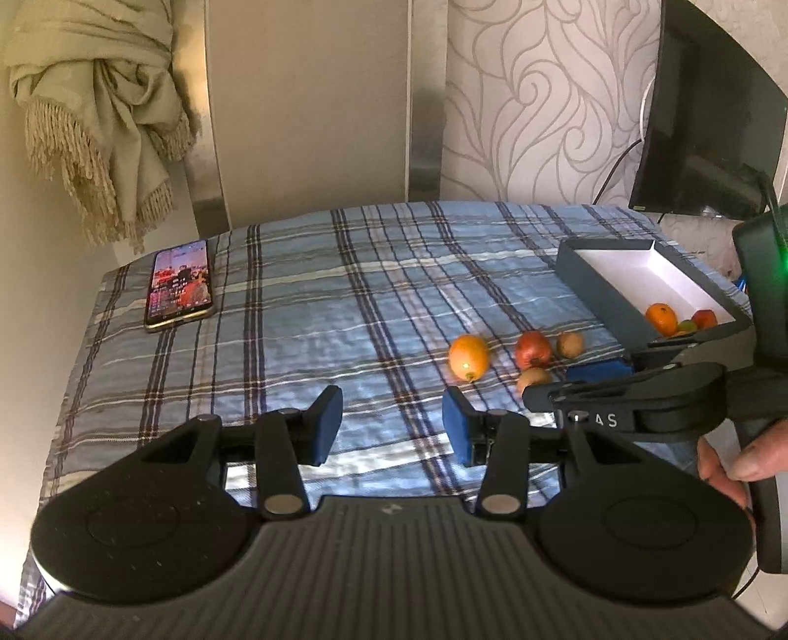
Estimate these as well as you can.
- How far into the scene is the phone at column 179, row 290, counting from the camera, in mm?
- roughly 340 mm
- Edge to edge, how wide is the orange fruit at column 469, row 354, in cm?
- roughly 2.9 cm
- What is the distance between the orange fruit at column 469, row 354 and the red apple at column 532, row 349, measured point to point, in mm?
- roughly 51 mm
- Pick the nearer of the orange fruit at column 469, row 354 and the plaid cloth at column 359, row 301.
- the orange fruit
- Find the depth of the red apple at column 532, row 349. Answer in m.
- roughly 0.260 m
